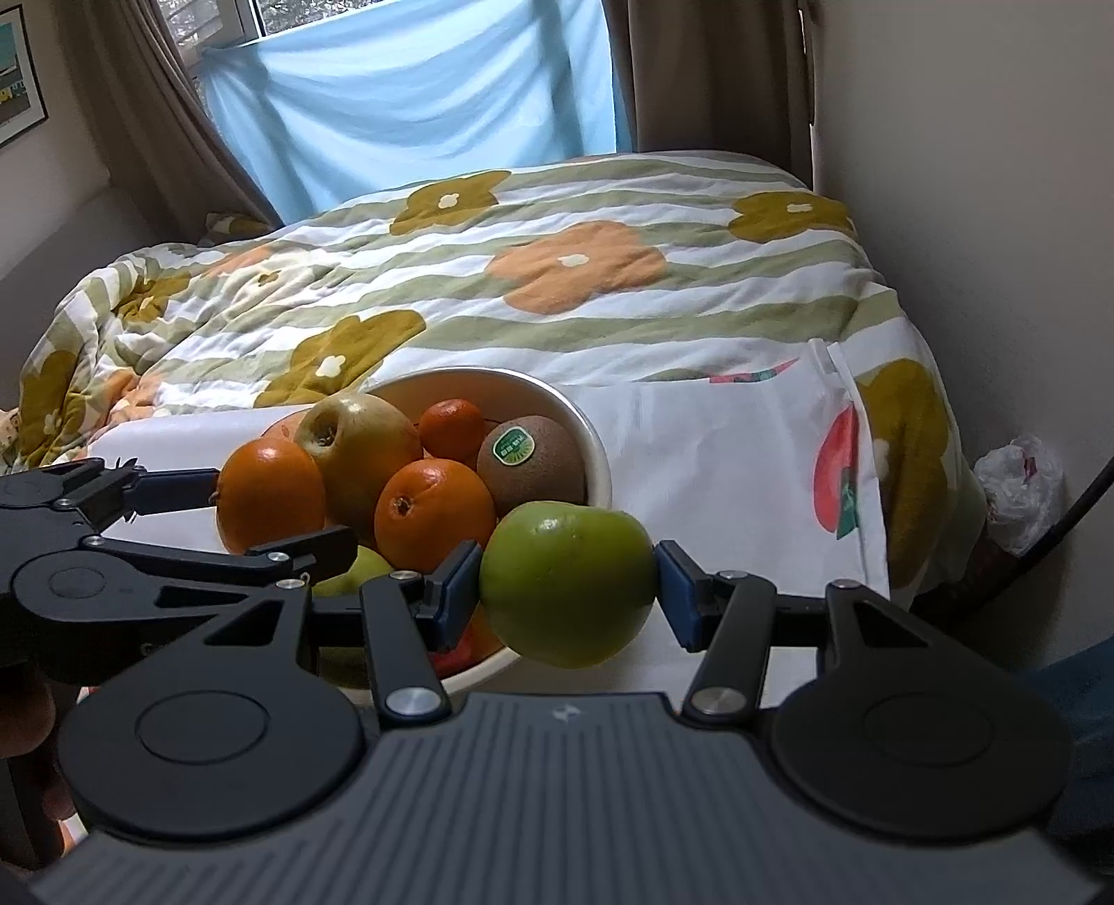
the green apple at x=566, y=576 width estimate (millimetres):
44
